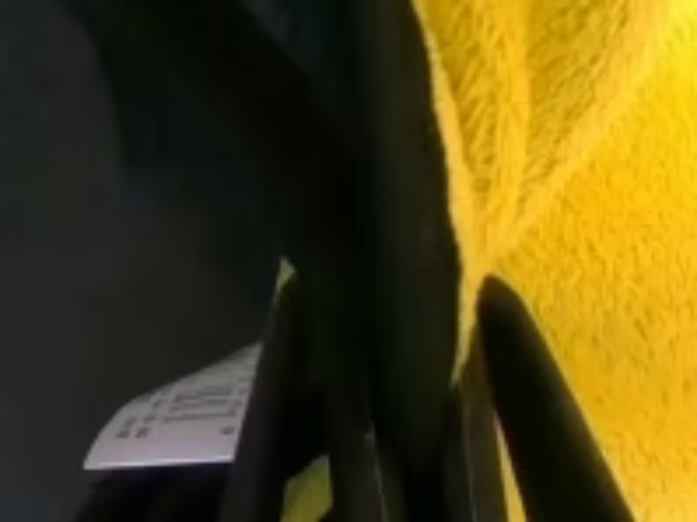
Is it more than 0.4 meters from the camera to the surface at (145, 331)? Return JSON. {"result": false}
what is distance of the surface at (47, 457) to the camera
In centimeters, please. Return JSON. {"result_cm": 18}
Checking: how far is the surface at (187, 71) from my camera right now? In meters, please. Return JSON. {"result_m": 0.15}
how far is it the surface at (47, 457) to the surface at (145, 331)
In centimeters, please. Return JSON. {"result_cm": 3}
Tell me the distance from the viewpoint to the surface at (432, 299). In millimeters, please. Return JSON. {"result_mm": 101}
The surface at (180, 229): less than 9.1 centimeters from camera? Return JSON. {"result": false}
